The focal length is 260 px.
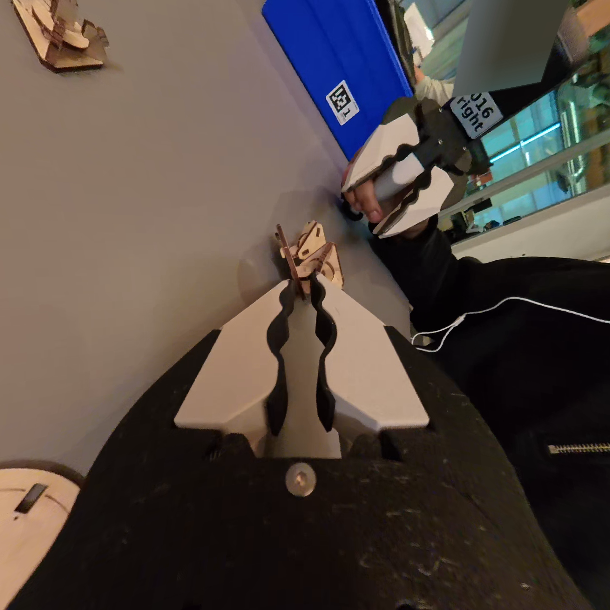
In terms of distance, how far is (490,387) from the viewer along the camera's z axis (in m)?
0.277

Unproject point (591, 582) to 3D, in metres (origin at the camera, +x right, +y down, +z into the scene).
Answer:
(0.191, 0.184, 0.170)

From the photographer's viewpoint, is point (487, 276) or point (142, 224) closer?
point (142, 224)

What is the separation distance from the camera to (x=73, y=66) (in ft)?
0.370

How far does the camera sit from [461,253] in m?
2.853

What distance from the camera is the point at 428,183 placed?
0.658 ft

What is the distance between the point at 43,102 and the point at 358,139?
35.8cm

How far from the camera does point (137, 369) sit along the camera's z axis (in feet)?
0.330

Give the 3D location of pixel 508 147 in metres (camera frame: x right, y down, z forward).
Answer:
(3.532, -2.722, 4.435)

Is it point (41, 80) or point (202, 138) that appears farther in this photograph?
point (202, 138)

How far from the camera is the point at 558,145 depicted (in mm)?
4026

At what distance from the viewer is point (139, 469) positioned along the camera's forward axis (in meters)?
0.055

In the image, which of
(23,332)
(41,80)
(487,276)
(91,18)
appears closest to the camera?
(23,332)

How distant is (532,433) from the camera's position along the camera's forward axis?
0.755 feet

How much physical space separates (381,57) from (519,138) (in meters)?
5.976

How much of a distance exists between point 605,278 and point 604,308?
46 millimetres

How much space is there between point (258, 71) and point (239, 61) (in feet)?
0.093

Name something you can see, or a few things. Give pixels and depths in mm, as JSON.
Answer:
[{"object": "round wooden plate", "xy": [30, 508], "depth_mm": 69}, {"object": "blue bin", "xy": [333, 66], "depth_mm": 318}, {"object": "grey table", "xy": [132, 198], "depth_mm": 120}, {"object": "small wooden assembly", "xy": [312, 257], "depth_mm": 166}]
